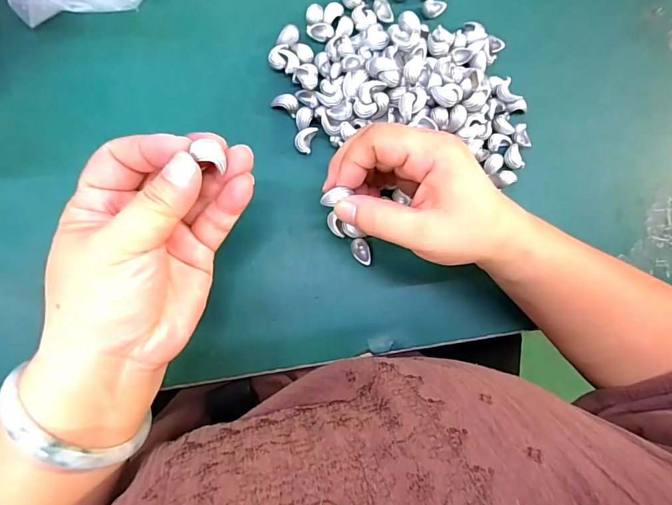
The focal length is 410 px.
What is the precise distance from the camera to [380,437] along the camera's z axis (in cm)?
18.6

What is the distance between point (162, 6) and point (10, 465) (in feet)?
0.982

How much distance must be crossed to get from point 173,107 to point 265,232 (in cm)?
11.4

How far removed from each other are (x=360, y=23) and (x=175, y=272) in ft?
0.763

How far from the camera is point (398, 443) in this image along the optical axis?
0.597 ft

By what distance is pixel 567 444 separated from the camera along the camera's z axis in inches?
7.02

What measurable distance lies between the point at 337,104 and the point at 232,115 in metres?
0.078

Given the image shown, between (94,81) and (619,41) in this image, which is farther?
(619,41)

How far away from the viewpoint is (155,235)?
7.51 inches

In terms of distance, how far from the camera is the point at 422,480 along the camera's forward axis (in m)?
0.170

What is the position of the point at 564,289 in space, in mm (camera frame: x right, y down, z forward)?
(140, 23, 244)

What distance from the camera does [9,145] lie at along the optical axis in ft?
0.975

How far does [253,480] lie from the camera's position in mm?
177

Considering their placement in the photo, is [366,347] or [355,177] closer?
[355,177]

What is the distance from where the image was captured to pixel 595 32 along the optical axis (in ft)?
1.109

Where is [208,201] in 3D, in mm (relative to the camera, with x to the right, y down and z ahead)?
(-66, -27, 220)

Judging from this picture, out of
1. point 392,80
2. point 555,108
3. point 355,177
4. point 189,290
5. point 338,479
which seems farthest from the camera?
point 555,108

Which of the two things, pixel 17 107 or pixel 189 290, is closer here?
pixel 189 290

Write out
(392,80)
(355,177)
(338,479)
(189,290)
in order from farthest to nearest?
(392,80) → (355,177) → (189,290) → (338,479)

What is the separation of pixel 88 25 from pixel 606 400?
1.475 feet

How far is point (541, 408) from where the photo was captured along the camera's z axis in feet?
0.657

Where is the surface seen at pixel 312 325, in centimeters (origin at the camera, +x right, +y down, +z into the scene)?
(-1.6, 5.2, 29.8)

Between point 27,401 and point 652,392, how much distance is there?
34.2cm
